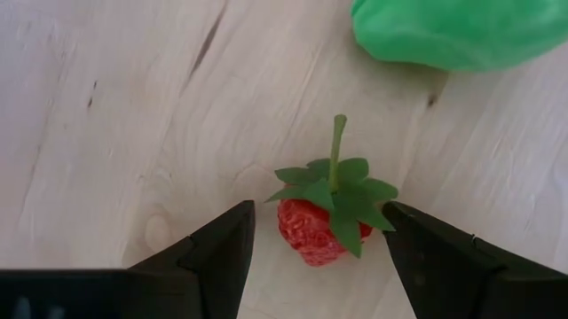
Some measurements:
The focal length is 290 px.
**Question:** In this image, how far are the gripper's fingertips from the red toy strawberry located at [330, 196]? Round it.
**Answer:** About 2 cm.

